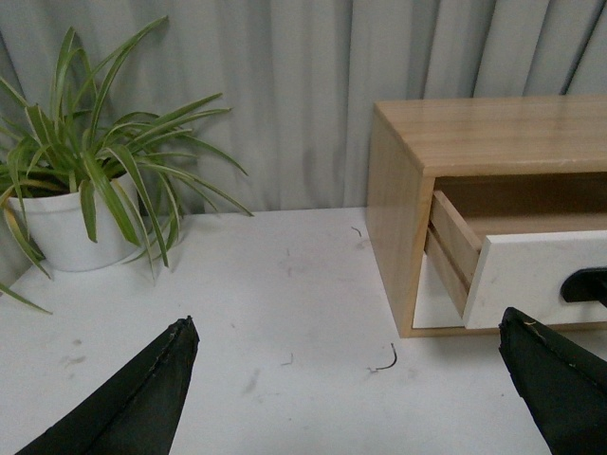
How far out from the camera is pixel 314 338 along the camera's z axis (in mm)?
435

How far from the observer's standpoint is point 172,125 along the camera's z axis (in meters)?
0.574

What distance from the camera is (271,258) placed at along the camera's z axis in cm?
57.4

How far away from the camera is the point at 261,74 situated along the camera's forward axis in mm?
575

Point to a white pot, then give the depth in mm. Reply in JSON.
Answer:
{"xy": [67, 233], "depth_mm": 508}

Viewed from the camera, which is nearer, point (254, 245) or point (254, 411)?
point (254, 411)

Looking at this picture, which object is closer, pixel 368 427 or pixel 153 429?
pixel 153 429

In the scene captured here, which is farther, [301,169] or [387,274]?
[301,169]

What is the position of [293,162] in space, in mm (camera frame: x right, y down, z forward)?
(-18, -119, 648)

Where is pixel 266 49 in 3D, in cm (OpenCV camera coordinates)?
(-5.5, -27.1, 55.9)

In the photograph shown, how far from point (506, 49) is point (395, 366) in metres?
0.473

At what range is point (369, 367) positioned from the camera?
0.398 metres

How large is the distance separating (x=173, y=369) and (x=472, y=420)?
0.348 m

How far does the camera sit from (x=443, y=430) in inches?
13.25

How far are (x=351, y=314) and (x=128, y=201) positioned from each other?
32.6cm

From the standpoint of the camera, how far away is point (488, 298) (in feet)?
0.878

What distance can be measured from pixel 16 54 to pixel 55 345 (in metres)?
0.417

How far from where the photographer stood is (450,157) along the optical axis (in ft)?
1.097
